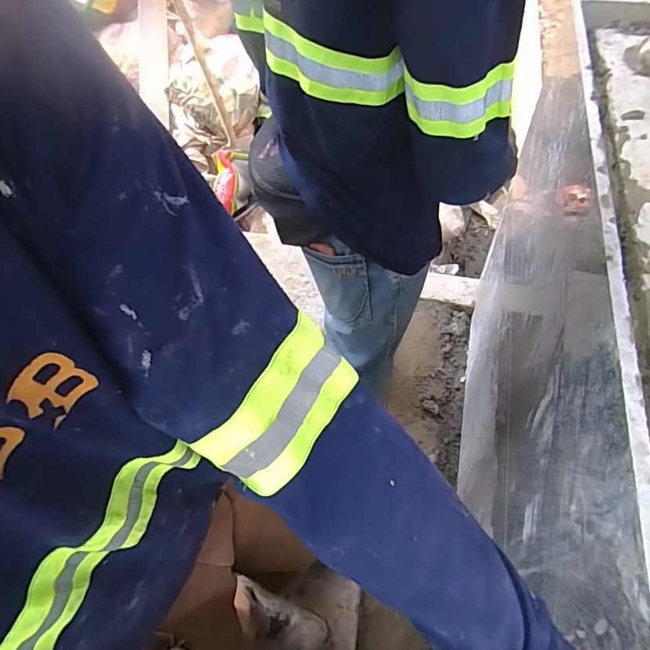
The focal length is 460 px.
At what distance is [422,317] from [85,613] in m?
1.387

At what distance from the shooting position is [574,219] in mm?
1771

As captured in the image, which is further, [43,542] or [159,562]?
[159,562]

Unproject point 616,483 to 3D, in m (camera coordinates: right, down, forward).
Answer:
(0.268, 0.146, 0.409)

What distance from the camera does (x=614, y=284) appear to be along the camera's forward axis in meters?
0.498

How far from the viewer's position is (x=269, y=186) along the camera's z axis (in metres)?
0.661

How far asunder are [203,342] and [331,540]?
0.140 meters

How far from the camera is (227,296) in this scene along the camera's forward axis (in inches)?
8.74

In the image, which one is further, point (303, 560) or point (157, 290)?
point (303, 560)

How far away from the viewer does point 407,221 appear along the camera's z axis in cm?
58.3

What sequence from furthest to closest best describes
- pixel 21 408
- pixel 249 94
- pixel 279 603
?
1. pixel 249 94
2. pixel 279 603
3. pixel 21 408

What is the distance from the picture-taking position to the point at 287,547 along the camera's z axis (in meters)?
0.680

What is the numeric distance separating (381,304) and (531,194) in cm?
141.9

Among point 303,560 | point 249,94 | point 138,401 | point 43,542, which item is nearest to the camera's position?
point 138,401

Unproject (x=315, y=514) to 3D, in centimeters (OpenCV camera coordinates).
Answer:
(-0.4, 10.3, 25.1)

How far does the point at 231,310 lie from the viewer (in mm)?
221

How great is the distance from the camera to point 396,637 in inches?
43.70

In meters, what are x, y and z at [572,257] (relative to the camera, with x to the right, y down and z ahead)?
(0.893, -0.241, 1.621)

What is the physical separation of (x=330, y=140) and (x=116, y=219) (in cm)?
39.0

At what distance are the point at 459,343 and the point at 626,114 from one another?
96.3 cm

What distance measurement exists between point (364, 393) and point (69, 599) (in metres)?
0.226

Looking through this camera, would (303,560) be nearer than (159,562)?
No

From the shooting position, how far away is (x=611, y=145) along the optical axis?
0.678m
